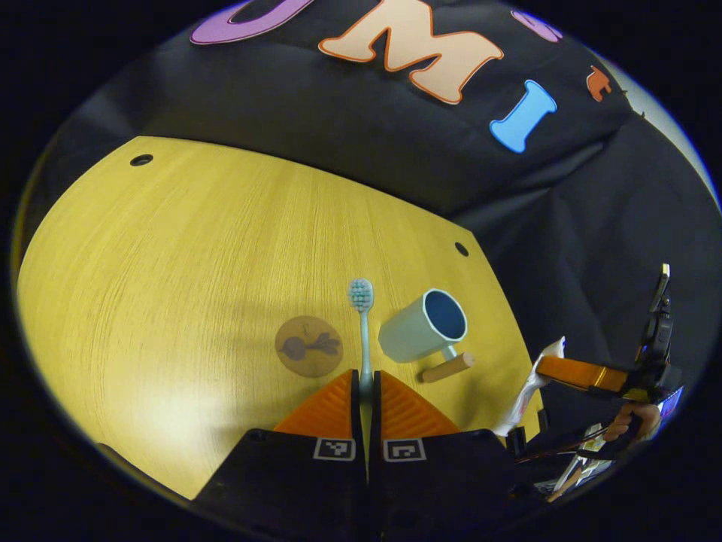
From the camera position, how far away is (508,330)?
1.649 feet

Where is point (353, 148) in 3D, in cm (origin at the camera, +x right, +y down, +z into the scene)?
(-2.1, -33.0, 50.5)

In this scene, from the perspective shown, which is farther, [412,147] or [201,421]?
[412,147]

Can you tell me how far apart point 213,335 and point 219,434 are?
0.388 feet

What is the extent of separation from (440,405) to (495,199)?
71.4 centimetres

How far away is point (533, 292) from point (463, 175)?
511 millimetres

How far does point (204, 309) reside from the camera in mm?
221

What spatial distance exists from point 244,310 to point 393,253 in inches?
11.95

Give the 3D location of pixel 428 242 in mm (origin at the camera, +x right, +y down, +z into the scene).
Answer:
(163, -78, 565)

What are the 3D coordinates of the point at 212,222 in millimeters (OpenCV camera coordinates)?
(-216, -81, 296)

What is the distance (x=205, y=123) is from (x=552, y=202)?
108.5 centimetres

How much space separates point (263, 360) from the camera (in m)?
0.221

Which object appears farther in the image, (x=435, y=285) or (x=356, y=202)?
(x=356, y=202)

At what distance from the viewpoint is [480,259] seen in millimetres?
682

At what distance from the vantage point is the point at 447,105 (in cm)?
41.1

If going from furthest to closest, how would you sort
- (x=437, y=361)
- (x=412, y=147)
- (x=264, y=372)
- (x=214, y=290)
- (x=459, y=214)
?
(x=459, y=214), (x=412, y=147), (x=437, y=361), (x=214, y=290), (x=264, y=372)

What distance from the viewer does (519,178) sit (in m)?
0.605

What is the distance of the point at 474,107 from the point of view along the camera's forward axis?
0.412 meters

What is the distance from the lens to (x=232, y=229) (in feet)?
1.012

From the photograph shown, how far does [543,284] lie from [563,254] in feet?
0.464

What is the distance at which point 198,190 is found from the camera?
0.316 metres

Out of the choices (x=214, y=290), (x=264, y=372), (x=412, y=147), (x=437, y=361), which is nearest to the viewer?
(x=264, y=372)
